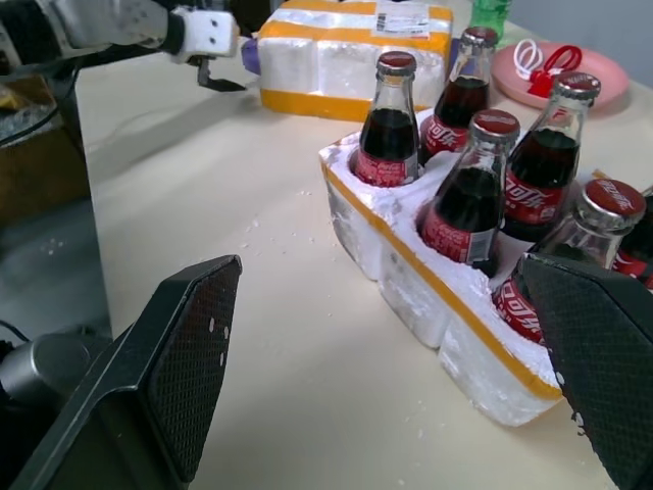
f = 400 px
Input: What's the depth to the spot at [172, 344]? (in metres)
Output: 0.063 metres.
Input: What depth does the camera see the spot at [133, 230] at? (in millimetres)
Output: 432 millimetres.
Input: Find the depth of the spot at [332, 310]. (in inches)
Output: 14.0 inches.
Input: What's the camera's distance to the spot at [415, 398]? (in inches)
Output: 12.0 inches.
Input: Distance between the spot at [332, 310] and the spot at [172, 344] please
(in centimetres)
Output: 29.8 centimetres.
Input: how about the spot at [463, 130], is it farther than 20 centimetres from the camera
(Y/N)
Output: Y.
